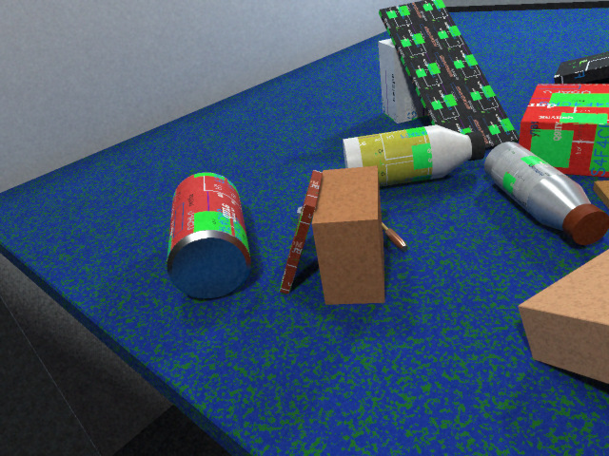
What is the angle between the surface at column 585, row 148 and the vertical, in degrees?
0°
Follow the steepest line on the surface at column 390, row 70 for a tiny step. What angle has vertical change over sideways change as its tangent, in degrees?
90°
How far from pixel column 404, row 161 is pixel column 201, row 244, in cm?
23.1 cm
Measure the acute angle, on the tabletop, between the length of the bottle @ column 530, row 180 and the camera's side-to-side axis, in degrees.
82°
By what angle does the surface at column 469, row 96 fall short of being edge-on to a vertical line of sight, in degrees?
54°
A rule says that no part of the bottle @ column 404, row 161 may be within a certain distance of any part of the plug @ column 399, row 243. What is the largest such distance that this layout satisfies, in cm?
6.4 cm
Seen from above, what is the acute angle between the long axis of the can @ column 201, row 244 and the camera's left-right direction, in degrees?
79°
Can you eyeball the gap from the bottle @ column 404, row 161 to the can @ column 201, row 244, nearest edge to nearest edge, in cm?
11.4 cm
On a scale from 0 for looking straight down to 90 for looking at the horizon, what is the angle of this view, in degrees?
59°
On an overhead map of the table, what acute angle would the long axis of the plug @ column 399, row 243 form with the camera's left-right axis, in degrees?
72°
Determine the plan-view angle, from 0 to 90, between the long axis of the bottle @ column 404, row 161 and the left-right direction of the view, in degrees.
1°
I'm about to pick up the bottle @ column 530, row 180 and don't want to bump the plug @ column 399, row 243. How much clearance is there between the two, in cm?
10.9 cm
